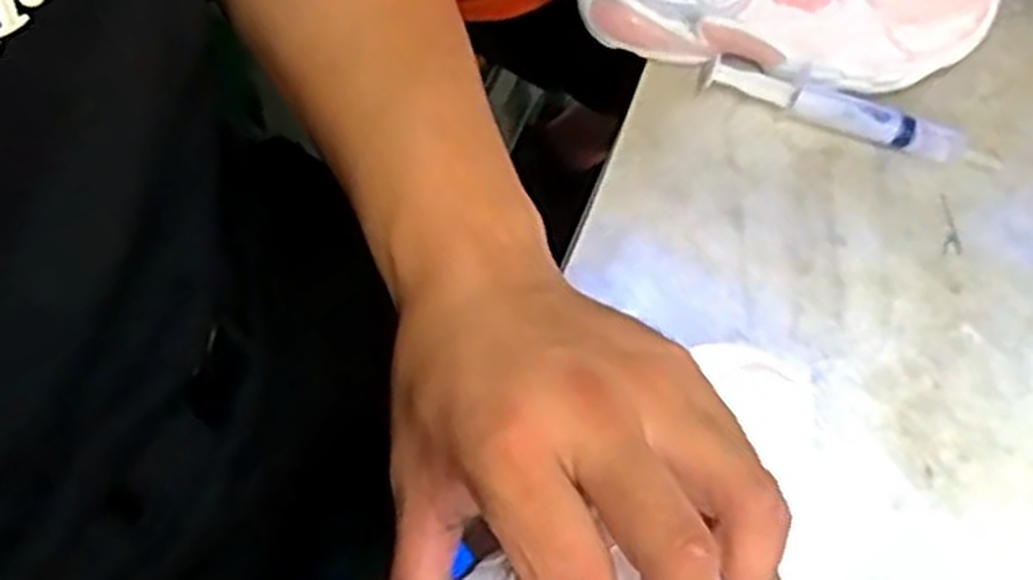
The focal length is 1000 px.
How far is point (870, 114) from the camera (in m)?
0.474
